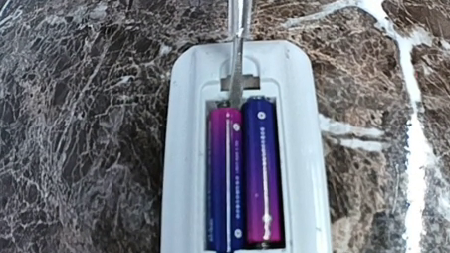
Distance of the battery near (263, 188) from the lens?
The battery near (263, 188) sits 9.5 cm from the camera.

